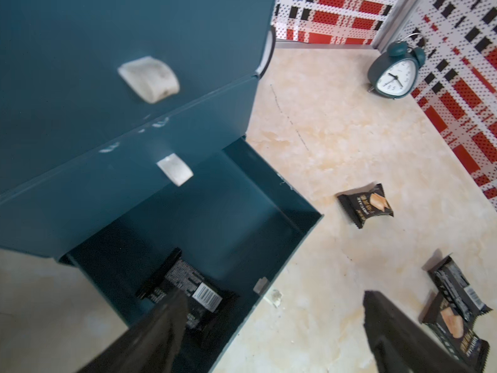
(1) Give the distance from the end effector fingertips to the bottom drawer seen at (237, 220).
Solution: ~17.6 centimetres.
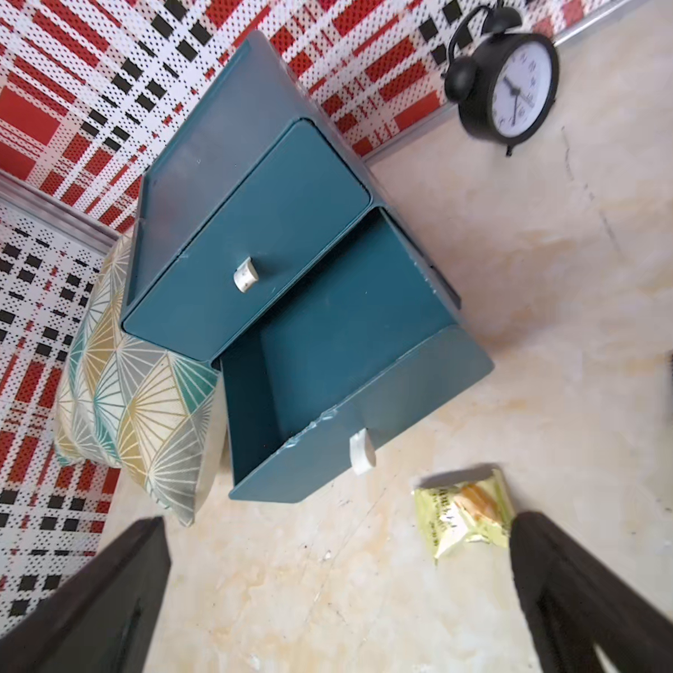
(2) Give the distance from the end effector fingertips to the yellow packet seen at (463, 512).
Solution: ~20.5 centimetres.
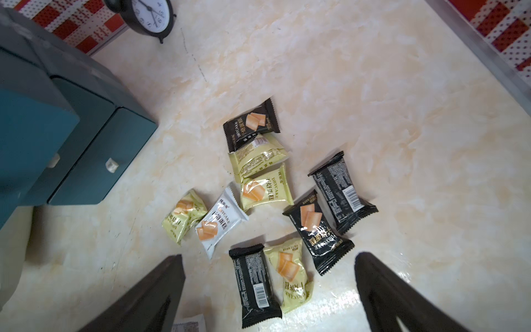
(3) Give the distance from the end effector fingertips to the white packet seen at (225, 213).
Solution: ~18.8 centimetres.
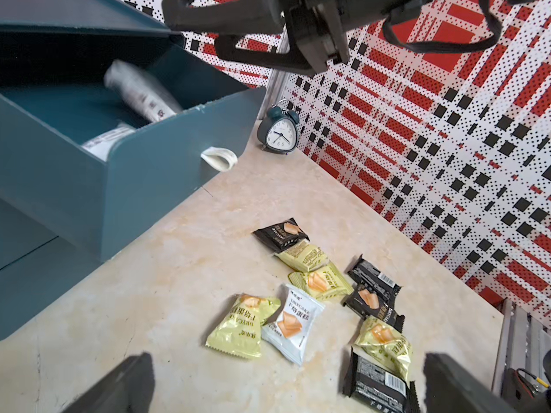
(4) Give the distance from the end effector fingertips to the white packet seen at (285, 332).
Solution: ~24.1 centimetres.
